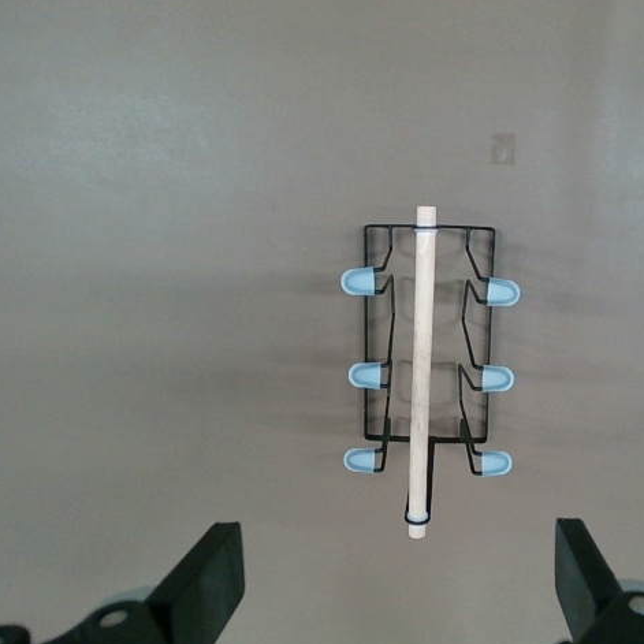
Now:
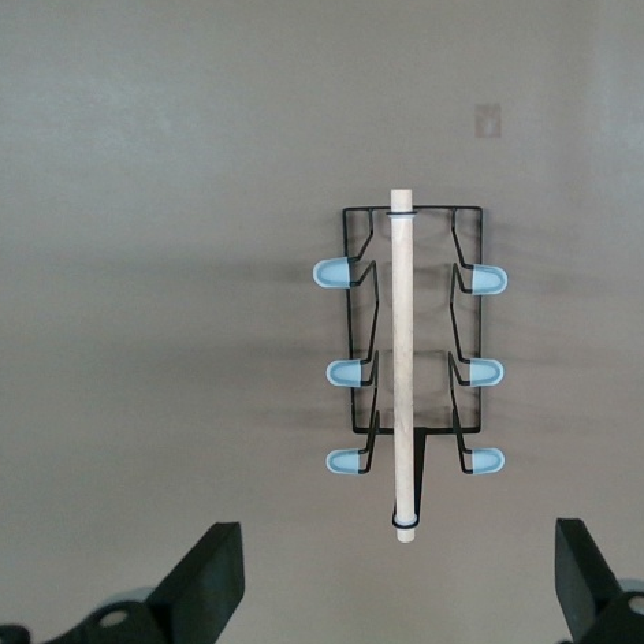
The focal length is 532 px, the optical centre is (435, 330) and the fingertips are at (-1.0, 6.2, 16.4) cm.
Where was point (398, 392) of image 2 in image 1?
[416, 393]
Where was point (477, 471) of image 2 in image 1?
[486, 472]
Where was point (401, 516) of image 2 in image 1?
[413, 512]
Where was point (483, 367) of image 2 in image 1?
[495, 373]
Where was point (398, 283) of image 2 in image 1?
[420, 291]
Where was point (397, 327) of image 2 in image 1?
[417, 332]
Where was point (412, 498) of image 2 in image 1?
[424, 496]
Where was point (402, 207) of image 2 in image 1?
[427, 222]
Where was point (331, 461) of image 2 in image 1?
[348, 459]
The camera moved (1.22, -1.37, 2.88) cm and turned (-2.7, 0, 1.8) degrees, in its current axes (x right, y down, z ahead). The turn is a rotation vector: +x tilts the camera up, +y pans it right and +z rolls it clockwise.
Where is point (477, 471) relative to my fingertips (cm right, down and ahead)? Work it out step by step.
In image 1: (486, 472)
Lens distortion: small
Corrected for the turn = (486, 472) rotated by (2.7, 0, -1.8) degrees = (489, 444)
Parallax in y = 444 - 471 = -27 px
Pixels from centre = 444 - 330 = 114 px
Depth = (focal length * move down - pixels from centre * move ahead) / parallax = (532 * (-1.37) - 114 * 2.88) / (-27) = (-728.84 - 328.32) / (-27) = -1057.16 / (-27) = 39.2 cm
Right of the camera = (x - centre x) * depth / focal length = (477 - 435) * 39.2 / 532 = 3.1 cm
Down from the camera = (y - centre y) * depth / focal length = (471 - 330) * 39.2 / 532 = 10.4 cm
Offset = (right, down, depth) - fingertips = (3.1, 10.4, 39.2) - (-1.0, 6.2, 16.4) = (4.1, 4.2, 22.8) cm
Would the fingertips close on that exact spot? no
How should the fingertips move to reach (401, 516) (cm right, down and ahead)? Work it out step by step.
In image 1: (413, 512)
Lens distortion: small
Corrected for the turn = (413, 512) rotated by (2.7, 0, -1.8) degrees = (419, 485)
Parallax in y = 485 - 516 = -31 px
Pixels from centre = 485 - 330 = 155 px
Depth = (focal length * move down - pixels from centre * move ahead) / parallax = (532 * (-1.37) - 155 * 2.88) / (-31) = (-728.84 - 446.4) / (-31) = -1175.24 / (-31) = 37.9 cm
Right of the camera = (x - centre x) * depth / focal length = (401 - 435) * 37.9 / 532 = -2.4 cm
Down from the camera = (y - centre y) * depth / focal length = (516 - 330) * 37.9 / 532 = 13.3 cm
Offset = (right, down, depth) - fingertips = (-2.4, 13.3, 37.9) - (-1.0, 6.2, 16.4) = (-1.4, 7.1, 21.5) cm
Would the fingertips close on that exact spot? no
